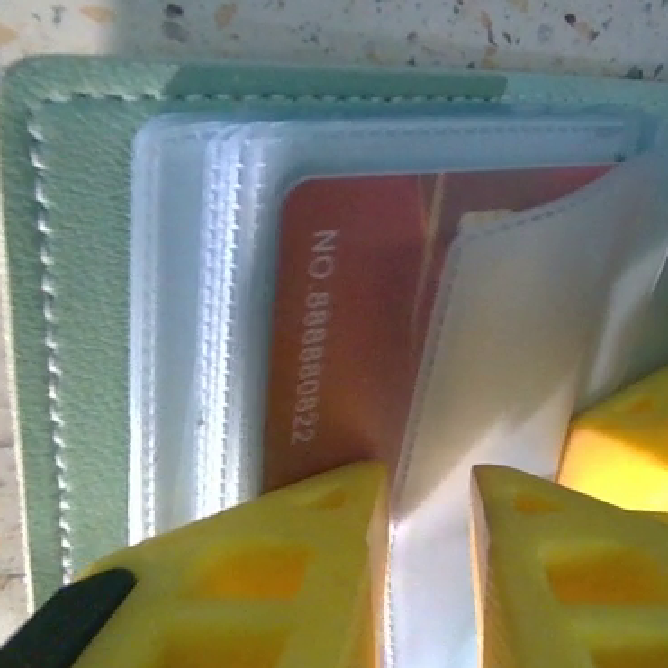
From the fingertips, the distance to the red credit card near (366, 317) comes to 2.9 cm.
